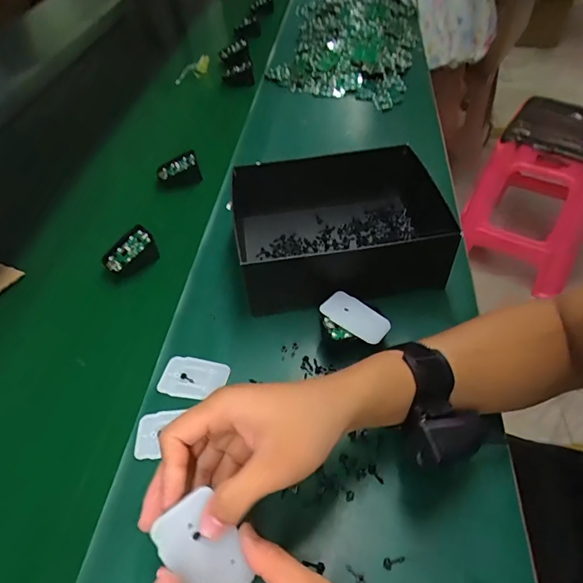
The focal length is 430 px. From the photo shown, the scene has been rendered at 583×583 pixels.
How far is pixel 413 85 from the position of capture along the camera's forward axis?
89.8cm

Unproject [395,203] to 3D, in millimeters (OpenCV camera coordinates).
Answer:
(142, -120, 591)

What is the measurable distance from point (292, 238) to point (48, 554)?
0.58 meters

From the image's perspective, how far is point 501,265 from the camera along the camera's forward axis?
1561 millimetres

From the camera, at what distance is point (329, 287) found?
475mm

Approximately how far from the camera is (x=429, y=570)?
0.33 m

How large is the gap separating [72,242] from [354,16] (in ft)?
3.24

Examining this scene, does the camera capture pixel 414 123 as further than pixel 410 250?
Yes

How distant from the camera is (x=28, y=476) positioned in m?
0.64

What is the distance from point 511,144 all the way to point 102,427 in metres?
1.26

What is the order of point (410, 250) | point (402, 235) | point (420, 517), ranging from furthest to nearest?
point (402, 235)
point (410, 250)
point (420, 517)

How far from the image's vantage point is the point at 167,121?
143.1 centimetres

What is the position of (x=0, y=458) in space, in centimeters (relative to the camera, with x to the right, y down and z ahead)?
(-42.1, 24.1, 62.5)

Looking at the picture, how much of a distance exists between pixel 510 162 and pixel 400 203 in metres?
0.93

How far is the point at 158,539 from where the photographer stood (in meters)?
0.26

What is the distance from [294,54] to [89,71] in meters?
0.71

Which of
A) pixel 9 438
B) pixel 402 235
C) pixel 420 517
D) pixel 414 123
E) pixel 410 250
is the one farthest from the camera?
pixel 414 123

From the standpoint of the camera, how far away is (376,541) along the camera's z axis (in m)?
0.34

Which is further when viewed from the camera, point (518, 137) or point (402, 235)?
point (518, 137)

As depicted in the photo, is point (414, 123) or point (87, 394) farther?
point (414, 123)

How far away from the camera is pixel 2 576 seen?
1.944ft

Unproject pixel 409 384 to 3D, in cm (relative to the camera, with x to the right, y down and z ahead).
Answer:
(8.8, 6.9, 32.0)

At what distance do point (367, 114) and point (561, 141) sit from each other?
2.388 ft
